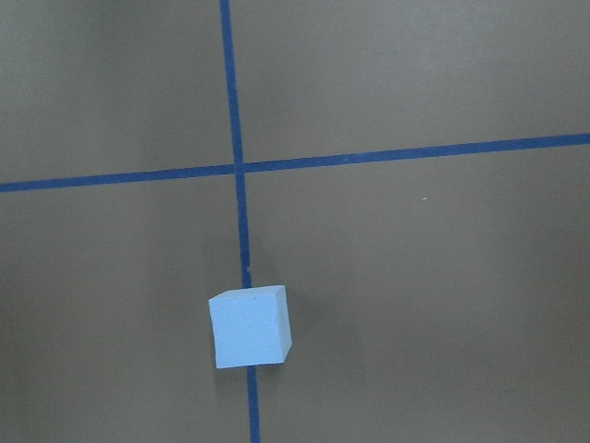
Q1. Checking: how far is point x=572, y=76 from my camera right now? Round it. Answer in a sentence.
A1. From the viewpoint of this photo, point x=572, y=76 is 16 in away.

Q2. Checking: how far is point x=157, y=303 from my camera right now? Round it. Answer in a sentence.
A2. From the viewpoint of this photo, point x=157, y=303 is 17 in away.

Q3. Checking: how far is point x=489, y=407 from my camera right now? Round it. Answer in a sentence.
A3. From the viewpoint of this photo, point x=489, y=407 is 16 in away.

